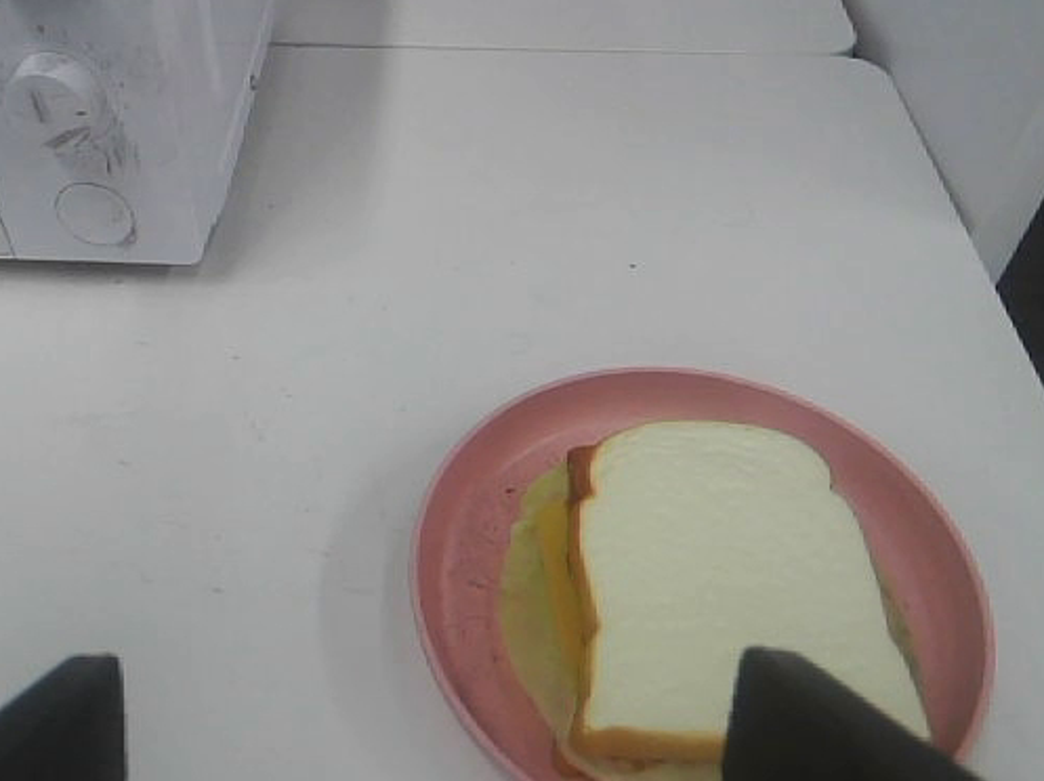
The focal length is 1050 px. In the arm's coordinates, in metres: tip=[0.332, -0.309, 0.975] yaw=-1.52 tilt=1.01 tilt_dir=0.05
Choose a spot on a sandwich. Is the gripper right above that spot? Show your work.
Sandwich: at (708, 603)
Going straight down, the gripper lands: below the image
Offset right in the image ≈ 0.102 m
Offset up in the image ≈ 0.125 m
Image right, in the arm's axes = (cos(yaw), sin(yaw)) = (cos(-1.52), sin(-1.52)) = (0.051, -0.999)
Image up, in the arm's axes = (-sin(yaw), cos(yaw)) = (0.999, 0.051)
Move = offset right × image right + offset up × image up = 0.102 × (0.051, -0.999) + 0.125 × (0.999, 0.051) = (0.130, -0.096) m
Target = tip + move = (0.332, -0.309) + (0.130, -0.096) = (0.462, -0.405) m
Length of the move = √(0.130² + (-0.096)²) = 0.162 m
Lined up (within 0.02 m)? 0.162 ≥ 0.02, so no
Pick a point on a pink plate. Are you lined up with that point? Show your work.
Pink plate: at (469, 486)
Going straight down, the gripper lands: below the image
Offset right in the image ≈ 0.027 m
Offset up in the image ≈ 0.202 m
Image right, in the arm's axes = (cos(yaw), sin(yaw)) = (cos(-1.52), sin(-1.52)) = (0.051, -0.999)
Image up, in the arm's axes = (-sin(yaw), cos(yaw)) = (0.999, 0.051)
Move = offset right × image right + offset up × image up = 0.027 × (0.051, -0.999) + 0.202 × (0.999, 0.051) = (0.203, -0.017) m
Target = tip + move = (0.332, -0.309) + (0.203, -0.017) = (0.535, -0.326) m
Length of the move = √(0.203² + (-0.017)²) = 0.204 m
Lined up (within 0.02 m)? 0.204 ≥ 0.02, so no
